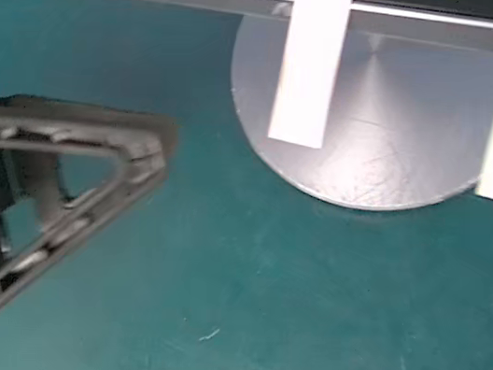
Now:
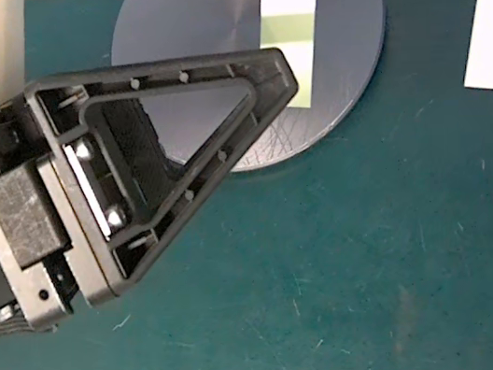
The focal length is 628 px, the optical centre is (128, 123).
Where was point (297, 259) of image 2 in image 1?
[411, 313]
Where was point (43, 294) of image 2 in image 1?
moved
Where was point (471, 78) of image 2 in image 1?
out of view
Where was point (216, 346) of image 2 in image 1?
out of view
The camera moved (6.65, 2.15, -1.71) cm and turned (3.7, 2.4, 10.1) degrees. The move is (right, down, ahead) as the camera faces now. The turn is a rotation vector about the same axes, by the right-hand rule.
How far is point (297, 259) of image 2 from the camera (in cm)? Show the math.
In image 1: (411, 313)
Lens distortion: small, but non-square pixels can throw off triangulation
Estimated depth ≈ 39.5 cm
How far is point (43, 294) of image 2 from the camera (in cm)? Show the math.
In image 1: it moved, so can't triangulate
Estimated depth ≈ 21.1 cm
